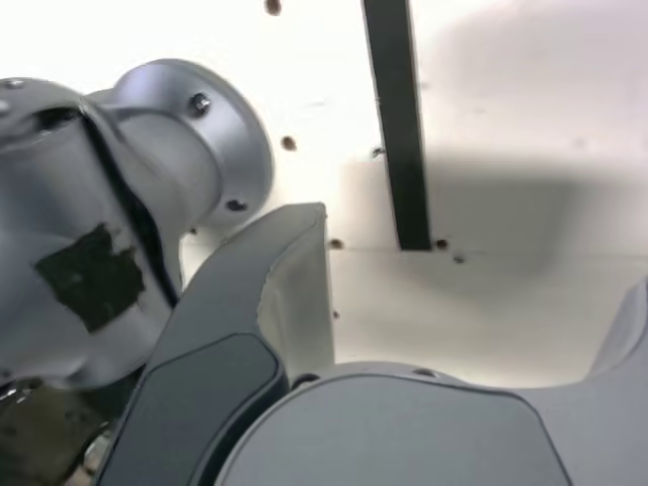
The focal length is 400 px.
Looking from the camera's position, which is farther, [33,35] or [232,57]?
[33,35]

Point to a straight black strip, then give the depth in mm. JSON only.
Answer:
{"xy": [397, 123], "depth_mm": 193}

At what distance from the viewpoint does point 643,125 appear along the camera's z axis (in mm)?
161

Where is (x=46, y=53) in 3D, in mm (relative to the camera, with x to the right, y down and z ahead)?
(-164, -113, 233)

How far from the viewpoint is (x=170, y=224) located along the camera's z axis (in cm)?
18.3

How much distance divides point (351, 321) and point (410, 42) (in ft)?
0.621

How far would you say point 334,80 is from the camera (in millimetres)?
190

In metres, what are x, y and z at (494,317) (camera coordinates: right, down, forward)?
(0.109, 0.046, 0.247)

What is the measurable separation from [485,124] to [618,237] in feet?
0.290

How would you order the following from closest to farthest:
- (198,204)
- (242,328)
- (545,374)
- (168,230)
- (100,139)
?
1. (242,328)
2. (100,139)
3. (168,230)
4. (198,204)
5. (545,374)

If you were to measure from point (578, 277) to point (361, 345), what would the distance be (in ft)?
0.507

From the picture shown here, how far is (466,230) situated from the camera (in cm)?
21.6

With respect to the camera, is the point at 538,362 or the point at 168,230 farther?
the point at 538,362

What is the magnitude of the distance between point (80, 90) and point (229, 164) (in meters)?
0.113

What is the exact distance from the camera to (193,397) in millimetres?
64

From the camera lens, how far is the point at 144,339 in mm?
170

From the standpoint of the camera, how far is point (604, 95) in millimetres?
159

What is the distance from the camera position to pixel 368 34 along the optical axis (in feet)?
0.569
